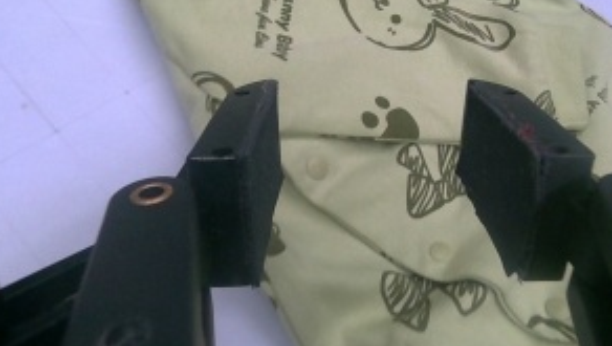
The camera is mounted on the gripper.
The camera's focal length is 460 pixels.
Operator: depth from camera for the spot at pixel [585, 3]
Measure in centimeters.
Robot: Approximately 25.6 centimetres.
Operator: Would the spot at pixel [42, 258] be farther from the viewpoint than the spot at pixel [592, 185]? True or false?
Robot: True.
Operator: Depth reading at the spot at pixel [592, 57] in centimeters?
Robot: Approximately 22.7 centimetres.
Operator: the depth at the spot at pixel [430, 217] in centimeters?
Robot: Approximately 18.2 centimetres.
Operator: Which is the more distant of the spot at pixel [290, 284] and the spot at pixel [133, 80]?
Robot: The spot at pixel [133, 80].
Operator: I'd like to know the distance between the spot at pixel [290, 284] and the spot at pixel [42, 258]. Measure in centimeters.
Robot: Approximately 8.7 centimetres.
